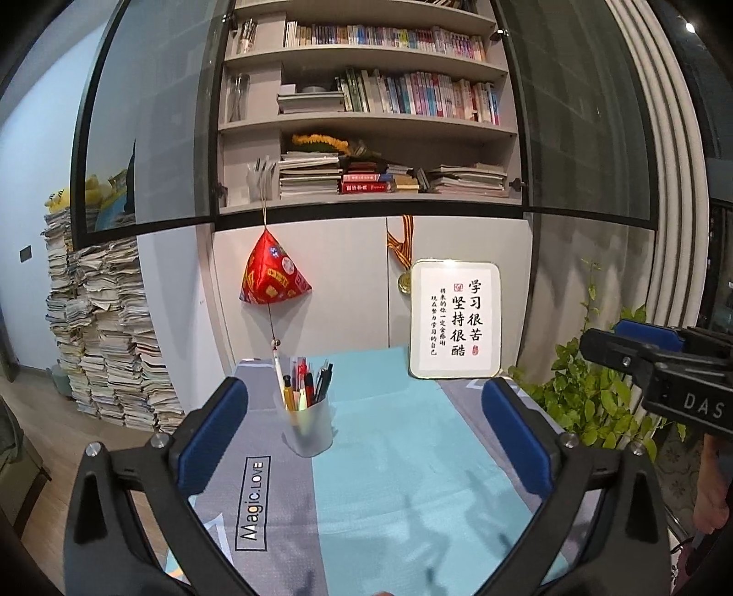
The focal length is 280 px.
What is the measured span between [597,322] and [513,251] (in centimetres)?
38.6

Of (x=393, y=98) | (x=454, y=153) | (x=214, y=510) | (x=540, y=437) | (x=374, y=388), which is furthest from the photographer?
(x=454, y=153)

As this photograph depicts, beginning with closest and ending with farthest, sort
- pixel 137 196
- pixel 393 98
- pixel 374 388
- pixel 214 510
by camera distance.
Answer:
1. pixel 214 510
2. pixel 374 388
3. pixel 137 196
4. pixel 393 98

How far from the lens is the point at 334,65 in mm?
746

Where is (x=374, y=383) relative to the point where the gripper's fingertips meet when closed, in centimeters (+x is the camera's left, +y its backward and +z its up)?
(-1.3, -41.5, -13.3)

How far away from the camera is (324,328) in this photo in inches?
34.11

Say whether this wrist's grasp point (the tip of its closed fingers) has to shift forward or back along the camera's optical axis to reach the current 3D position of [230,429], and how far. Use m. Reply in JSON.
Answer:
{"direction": "back", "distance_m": 0.040}

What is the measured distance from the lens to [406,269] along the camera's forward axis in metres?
0.848

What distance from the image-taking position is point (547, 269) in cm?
90.6

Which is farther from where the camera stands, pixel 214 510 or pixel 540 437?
pixel 214 510

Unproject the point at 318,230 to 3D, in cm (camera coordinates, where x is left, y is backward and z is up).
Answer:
(14.2, -77.6, 19.5)

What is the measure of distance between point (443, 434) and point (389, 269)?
0.540 metres

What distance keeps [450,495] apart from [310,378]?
249 mm

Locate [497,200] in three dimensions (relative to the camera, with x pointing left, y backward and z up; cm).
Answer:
(-44.1, -84.6, 33.7)

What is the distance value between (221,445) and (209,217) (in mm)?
777

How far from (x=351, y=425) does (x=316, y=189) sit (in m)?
0.669

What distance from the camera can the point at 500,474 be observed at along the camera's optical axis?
0.301 m

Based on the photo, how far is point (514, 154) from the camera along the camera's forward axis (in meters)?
0.832

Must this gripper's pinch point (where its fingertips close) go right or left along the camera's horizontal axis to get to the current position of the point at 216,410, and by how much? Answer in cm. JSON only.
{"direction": "left", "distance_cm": 5.4}

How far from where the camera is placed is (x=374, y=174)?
771 millimetres

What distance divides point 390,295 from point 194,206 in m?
0.642

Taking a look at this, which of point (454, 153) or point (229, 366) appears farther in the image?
point (454, 153)

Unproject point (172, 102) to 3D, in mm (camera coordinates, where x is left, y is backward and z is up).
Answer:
(576, -514, 578)

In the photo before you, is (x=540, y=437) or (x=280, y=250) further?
(x=280, y=250)

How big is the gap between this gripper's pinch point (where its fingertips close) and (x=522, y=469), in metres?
0.082

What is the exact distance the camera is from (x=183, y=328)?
2.405 feet

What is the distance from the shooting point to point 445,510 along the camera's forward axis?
0.859 ft
